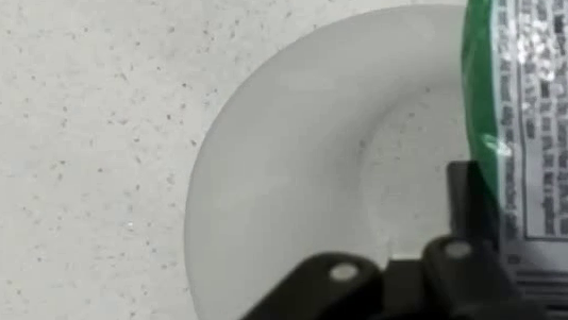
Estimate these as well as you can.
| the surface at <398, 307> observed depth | 12.2cm |
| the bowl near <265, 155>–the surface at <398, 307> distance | 20.6cm |
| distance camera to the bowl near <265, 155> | 32.5cm |
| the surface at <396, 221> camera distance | 37.4cm |
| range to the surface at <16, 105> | 42.7cm |
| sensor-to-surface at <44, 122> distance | 42.5cm |
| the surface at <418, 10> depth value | 26.9cm |
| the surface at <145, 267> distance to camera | 43.3cm |
